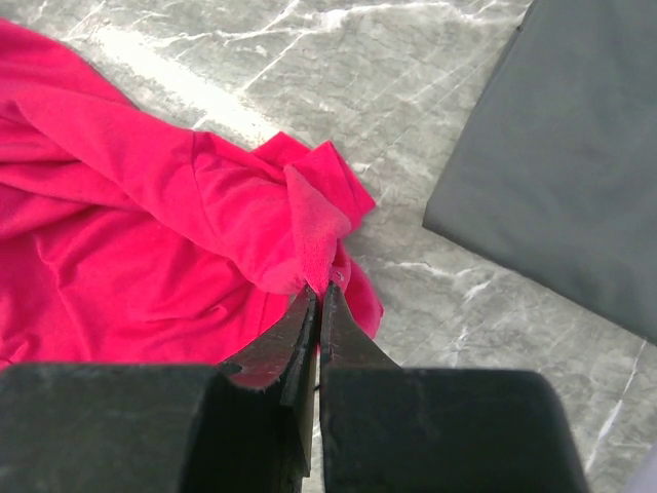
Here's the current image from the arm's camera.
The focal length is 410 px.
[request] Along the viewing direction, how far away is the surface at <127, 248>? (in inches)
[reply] approximately 11.0 inches
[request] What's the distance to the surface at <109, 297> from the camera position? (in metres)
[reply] approximately 0.281 metres
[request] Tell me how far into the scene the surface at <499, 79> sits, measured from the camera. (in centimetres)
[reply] approximately 26.7 centimetres
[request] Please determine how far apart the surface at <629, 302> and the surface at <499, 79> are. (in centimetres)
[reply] approximately 17.6 centimetres
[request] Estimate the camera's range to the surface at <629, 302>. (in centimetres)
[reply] approximately 27.5 centimetres
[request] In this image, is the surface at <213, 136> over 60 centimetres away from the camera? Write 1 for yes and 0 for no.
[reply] 0
